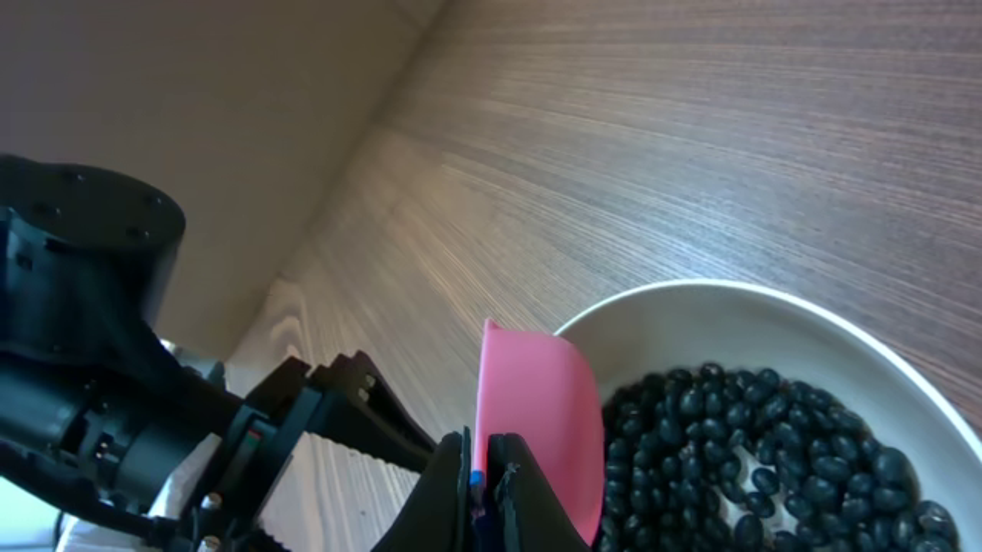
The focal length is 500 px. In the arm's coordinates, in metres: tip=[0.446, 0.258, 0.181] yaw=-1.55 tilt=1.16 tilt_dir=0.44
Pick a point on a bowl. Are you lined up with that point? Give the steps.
Bowl: at (683, 322)
Where the gripper would land if it went straight down: (750, 521)
Gap right in the picture ~ 0.004 m
Gap up in the picture ~ 0.068 m
Picture right, in the arm's axes = (cos(yaw), sin(yaw)) = (cos(-1.55), sin(-1.55)) = (0.021, -1.000)
Picture up, in the arm's axes = (-sin(yaw), cos(yaw)) = (1.000, 0.021)
Move = gap right * picture right + gap up * picture up = 0.004 * (0.021, -1.000) + 0.068 * (1.000, 0.021) = (0.068, -0.003) m
New position = tip + move = (0.446, 0.258) + (0.068, -0.003) = (0.514, 0.255) m
Distance to move = sqrt(0.068**2 + (-0.003)**2) = 0.068 m
Lined up (within 0.02 m)? 0.068 >= 0.02, so no
